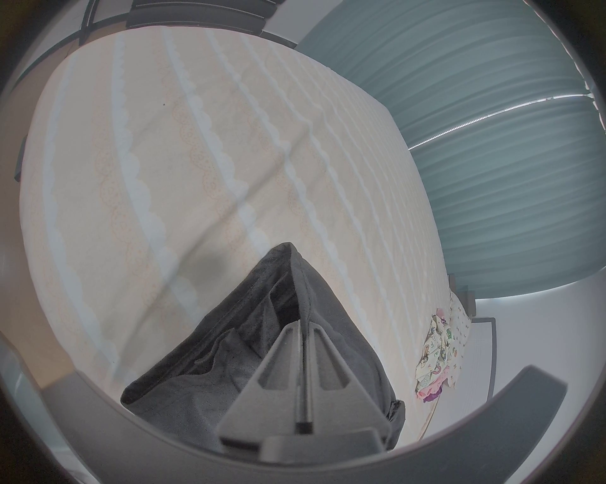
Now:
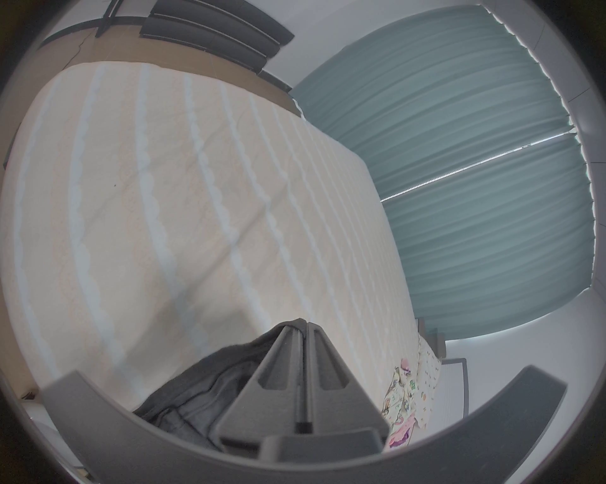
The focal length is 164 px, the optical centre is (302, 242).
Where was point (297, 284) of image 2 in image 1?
[347, 205]
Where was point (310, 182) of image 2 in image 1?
[342, 117]
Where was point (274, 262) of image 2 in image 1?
[325, 180]
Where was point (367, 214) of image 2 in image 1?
[397, 157]
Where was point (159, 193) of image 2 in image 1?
[209, 110]
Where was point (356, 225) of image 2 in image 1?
[390, 164]
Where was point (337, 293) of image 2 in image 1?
[382, 222]
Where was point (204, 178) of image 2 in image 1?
[249, 101]
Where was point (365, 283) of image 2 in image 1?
[404, 221]
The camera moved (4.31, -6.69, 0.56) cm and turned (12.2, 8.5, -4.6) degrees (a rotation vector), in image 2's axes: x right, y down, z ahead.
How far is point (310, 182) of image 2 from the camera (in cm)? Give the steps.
Same point in image 1: (342, 117)
Lens distortion: too large to triangulate
Estimated depth ≈ 38.8 cm
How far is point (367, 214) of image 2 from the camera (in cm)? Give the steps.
Same point in image 1: (397, 157)
Lens distortion: too large to triangulate
Estimated depth ≈ 69.4 cm
